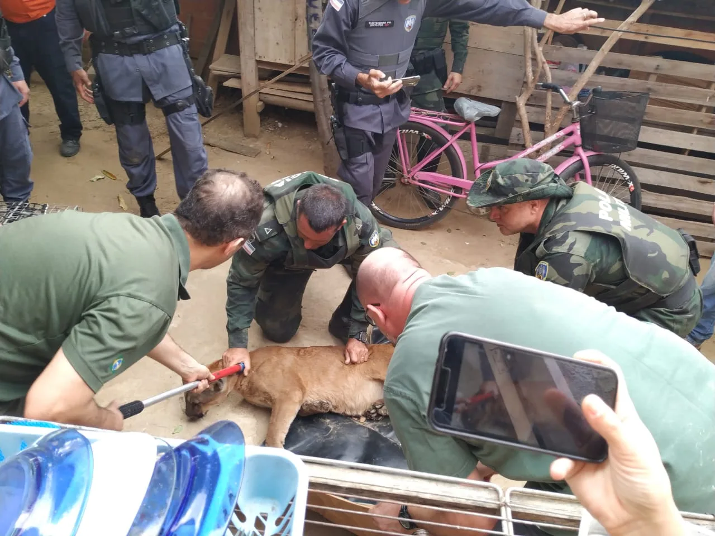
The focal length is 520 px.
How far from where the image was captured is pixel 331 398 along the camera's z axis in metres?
3.40

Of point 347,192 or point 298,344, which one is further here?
point 298,344

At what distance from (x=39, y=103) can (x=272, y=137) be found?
3001 millimetres

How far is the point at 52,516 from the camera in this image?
2.98 feet

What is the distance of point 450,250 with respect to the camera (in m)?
5.17

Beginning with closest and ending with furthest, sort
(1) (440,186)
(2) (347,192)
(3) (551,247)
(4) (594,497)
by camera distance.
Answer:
(4) (594,497) < (3) (551,247) < (2) (347,192) < (1) (440,186)

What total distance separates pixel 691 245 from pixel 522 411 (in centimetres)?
239

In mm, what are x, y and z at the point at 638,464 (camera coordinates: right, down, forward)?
(551, 386, 1021)

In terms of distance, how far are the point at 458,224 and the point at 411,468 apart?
410cm

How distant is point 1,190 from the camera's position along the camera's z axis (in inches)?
155

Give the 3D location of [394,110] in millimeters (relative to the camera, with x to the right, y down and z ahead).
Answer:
(305, -1298, 4277)

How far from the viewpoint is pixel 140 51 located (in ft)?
12.9

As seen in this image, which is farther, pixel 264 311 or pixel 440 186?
pixel 440 186

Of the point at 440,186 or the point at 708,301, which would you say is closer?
the point at 708,301

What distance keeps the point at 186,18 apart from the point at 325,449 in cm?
625

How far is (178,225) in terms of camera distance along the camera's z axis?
6.97ft

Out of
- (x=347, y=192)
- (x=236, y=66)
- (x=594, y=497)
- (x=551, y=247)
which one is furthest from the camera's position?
(x=236, y=66)

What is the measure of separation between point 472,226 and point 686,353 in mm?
4075

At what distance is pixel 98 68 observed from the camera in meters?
3.98

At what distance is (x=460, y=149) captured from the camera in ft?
16.8

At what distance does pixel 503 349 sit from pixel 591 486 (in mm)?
347

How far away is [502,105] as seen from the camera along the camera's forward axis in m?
5.64

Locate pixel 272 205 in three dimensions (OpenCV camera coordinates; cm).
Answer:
(-54, -39, 329)
